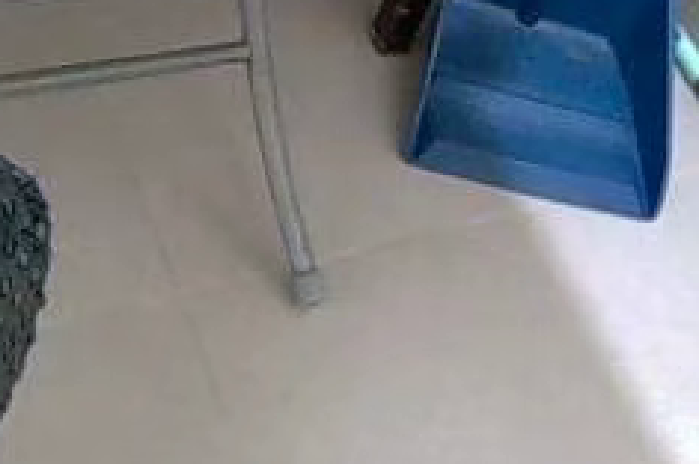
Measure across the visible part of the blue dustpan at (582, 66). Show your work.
True span ≈ 20.5 cm
Edge pixels: (436, 31), (670, 88)
Span in the image = √((670 − 436)² + (88 − 31)²) = 241 px
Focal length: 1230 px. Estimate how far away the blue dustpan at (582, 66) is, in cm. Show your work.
Distance = focal length × true span ÷ span in the image = 1230 × 20.5 ÷ 241 = 104.6 cm
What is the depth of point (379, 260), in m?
1.018
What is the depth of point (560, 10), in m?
1.081
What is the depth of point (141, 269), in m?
0.949
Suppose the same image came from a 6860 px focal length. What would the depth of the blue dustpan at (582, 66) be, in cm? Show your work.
Distance = focal length × true span ÷ span in the image = 6860 × 20.5 ÷ 241 = 583.5 cm
